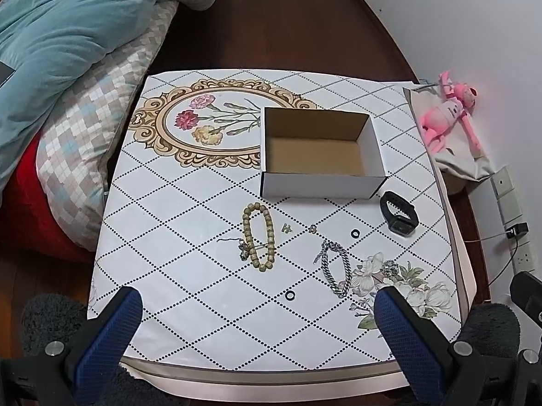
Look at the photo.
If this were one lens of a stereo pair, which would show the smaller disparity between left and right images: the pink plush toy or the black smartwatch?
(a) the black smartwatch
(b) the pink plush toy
b
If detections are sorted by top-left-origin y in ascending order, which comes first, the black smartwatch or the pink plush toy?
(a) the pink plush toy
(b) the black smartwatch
a
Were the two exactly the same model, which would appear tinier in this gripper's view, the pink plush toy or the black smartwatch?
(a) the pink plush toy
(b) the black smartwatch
a
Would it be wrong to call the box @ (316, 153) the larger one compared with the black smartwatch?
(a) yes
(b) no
b
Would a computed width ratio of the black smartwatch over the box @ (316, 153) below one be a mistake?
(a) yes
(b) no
b
